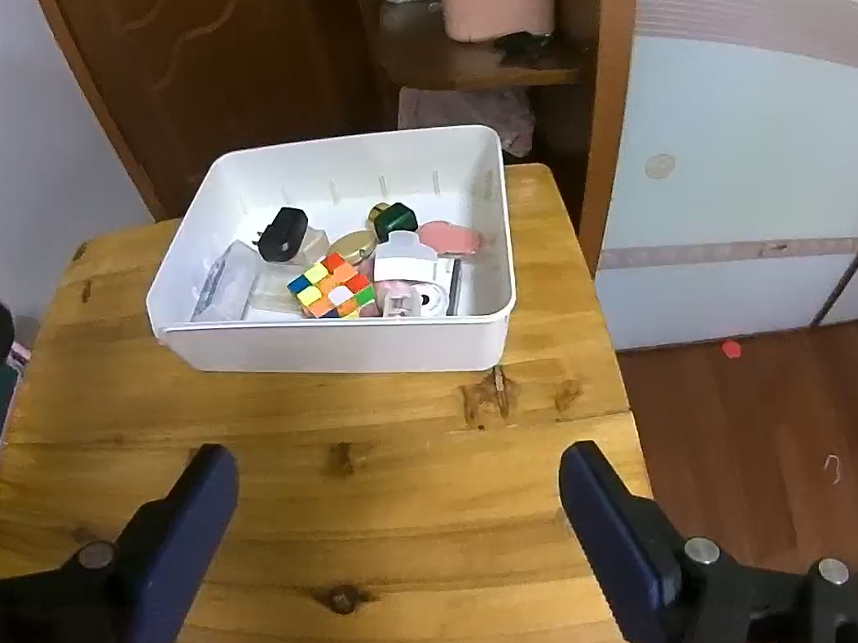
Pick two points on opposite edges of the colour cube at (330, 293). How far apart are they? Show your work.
Real span ≈ 5.4 cm
Edges: (306, 312), (358, 273)
Apparent span = √((358 - 306)² + (312 - 273)²) = 65 px
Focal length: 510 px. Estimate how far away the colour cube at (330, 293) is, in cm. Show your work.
Depth = focal length × real span / apparent span = 510 × 5.4 / 65 = 42.4 cm
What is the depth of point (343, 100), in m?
1.247
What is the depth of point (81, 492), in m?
0.385
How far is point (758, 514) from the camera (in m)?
0.811
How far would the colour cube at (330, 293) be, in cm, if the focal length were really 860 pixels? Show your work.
Depth = focal length × real span / apparent span = 860 × 5.4 / 65 = 71.4 cm
